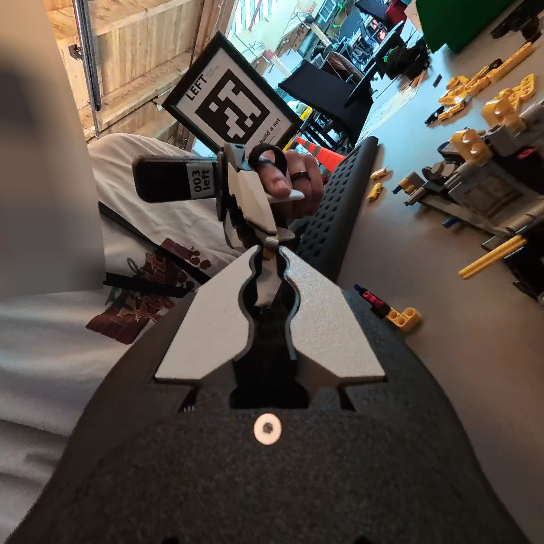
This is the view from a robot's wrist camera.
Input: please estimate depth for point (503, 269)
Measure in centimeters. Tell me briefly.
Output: Close to 12.7 centimeters.
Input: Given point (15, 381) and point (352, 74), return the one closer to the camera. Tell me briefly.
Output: Going with point (15, 381).
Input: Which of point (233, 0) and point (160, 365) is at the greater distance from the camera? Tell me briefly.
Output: Point (233, 0) is more distant.
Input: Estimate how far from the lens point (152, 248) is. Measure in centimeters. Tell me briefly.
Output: Depth: 32.4 centimeters.
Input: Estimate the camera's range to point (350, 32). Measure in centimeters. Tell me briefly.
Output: 436.5 centimeters from the camera.
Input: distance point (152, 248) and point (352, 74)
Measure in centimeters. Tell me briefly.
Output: About 356.8 centimeters.
